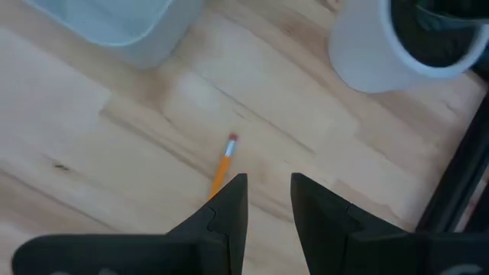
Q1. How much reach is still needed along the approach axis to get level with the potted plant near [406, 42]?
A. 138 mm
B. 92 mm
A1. B

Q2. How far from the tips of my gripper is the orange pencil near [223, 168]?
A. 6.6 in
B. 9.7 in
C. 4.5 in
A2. C

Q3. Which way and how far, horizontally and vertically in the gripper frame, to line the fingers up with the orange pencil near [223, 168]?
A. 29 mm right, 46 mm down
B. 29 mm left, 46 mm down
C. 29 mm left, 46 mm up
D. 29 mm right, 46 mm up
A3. B

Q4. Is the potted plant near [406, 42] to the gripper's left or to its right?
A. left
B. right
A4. B

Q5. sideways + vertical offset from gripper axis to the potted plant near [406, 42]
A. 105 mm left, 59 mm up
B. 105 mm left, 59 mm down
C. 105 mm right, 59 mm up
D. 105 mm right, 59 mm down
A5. C

